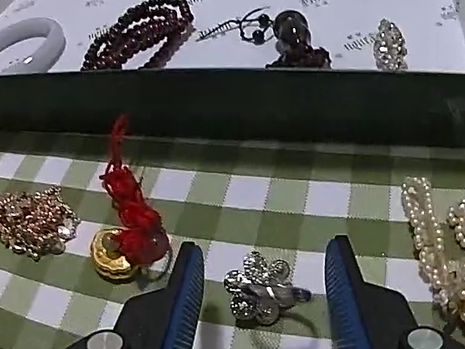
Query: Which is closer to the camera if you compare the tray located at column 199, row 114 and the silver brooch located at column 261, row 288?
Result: That would be the silver brooch.
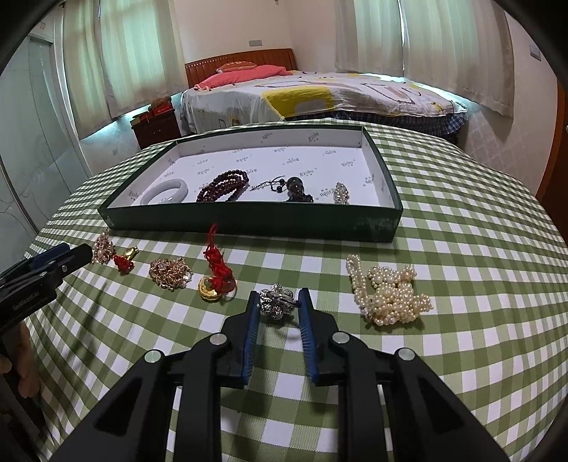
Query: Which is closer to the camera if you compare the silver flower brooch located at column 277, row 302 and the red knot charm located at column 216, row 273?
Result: That would be the silver flower brooch.
